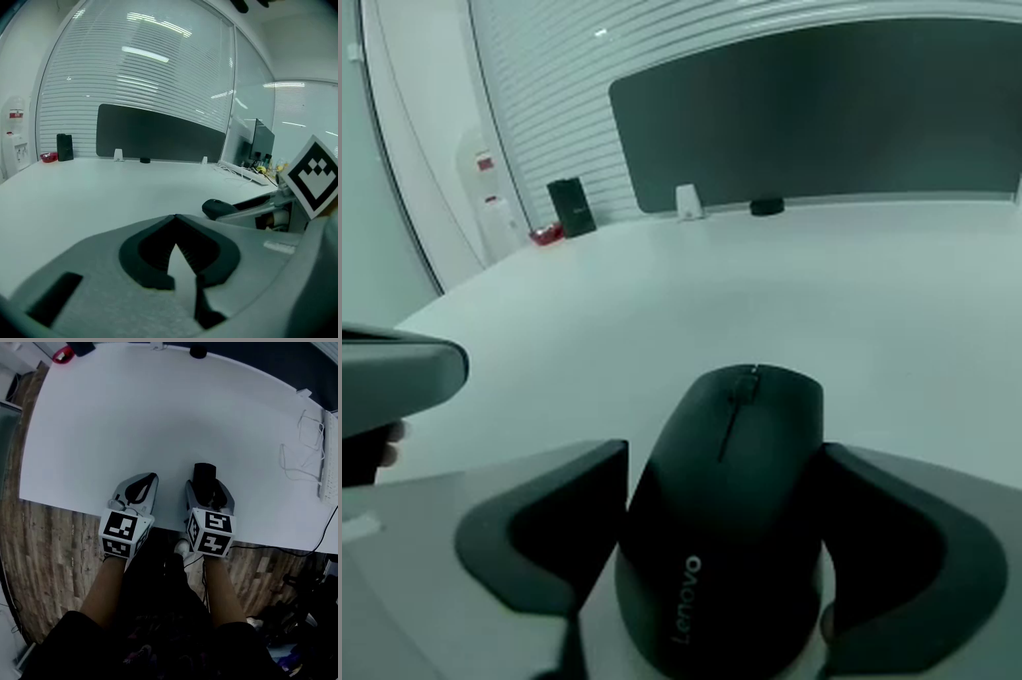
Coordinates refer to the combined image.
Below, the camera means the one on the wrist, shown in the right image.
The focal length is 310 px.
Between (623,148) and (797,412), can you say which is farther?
(623,148)

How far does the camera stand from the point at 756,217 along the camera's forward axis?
0.419 meters

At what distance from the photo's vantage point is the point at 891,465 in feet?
0.257

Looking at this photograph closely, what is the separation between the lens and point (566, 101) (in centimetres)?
48.5

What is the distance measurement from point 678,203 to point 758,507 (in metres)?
0.485

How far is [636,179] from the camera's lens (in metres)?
0.502

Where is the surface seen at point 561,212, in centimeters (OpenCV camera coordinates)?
(-24.4, -24.7, 57.2)

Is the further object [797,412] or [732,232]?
[732,232]

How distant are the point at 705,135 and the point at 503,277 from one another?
40.9cm

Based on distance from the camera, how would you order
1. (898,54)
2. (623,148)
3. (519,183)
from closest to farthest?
(898,54) < (623,148) < (519,183)

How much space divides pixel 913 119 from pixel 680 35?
1.202 feet

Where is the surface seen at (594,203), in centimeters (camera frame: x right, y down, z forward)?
(-18.8, -27.8, 60.3)

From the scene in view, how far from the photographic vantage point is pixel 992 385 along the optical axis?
0.111 m

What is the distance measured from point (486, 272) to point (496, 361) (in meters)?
0.379

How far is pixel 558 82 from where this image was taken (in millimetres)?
466

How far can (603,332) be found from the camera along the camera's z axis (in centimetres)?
26.5

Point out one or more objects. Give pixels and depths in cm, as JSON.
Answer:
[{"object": "black computer mouse", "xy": [729, 518], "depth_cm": 9.0}]

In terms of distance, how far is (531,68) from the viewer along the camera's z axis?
466mm
